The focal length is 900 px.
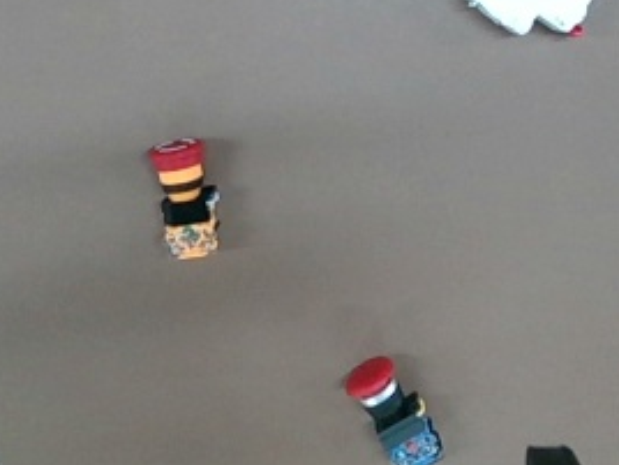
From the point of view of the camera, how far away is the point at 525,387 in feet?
2.146

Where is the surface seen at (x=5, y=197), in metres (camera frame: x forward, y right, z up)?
(0.637, -0.215, 0.025)

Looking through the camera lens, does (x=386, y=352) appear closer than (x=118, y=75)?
No

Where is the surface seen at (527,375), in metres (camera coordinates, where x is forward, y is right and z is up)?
(0.652, 0.157, -0.101)

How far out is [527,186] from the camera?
61.7cm

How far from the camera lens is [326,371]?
658 mm

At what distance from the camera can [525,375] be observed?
652 mm

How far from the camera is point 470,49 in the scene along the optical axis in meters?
0.595

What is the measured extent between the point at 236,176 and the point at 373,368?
16.5cm

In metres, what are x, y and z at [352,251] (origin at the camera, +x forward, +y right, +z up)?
(0.635, 0.030, -0.012)

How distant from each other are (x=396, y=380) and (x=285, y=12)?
265 millimetres

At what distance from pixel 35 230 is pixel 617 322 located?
0.418m

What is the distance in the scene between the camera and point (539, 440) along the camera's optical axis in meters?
0.664

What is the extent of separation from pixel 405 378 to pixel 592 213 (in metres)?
0.177

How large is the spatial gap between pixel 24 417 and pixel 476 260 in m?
0.351

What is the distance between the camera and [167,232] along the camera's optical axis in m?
0.612

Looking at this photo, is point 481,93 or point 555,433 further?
point 555,433

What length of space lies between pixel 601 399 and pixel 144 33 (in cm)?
41.5

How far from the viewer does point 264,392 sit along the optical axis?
0.665m

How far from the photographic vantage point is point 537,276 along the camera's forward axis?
633 millimetres
